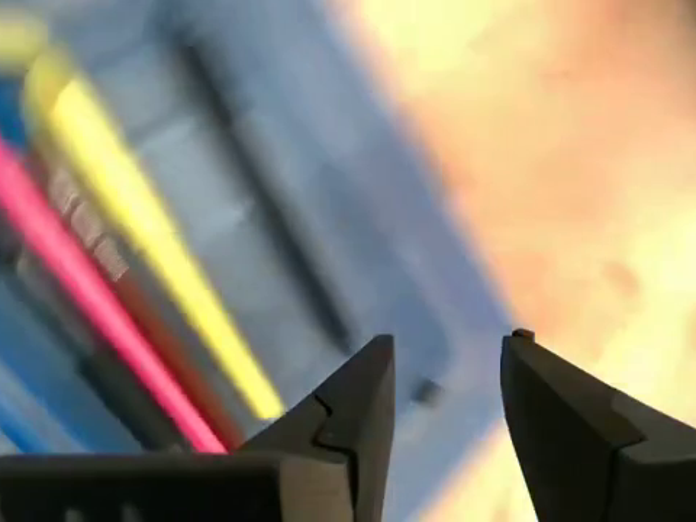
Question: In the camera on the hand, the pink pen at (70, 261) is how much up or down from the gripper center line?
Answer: Up 11 mm.

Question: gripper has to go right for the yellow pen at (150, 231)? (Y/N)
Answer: N.

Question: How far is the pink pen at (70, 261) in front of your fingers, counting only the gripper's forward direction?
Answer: 29 mm.

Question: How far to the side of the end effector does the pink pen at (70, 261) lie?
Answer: Left 105 mm.

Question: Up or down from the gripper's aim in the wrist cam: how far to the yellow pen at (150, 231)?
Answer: Up 16 mm.

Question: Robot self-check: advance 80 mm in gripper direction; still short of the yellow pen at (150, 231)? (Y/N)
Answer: N.

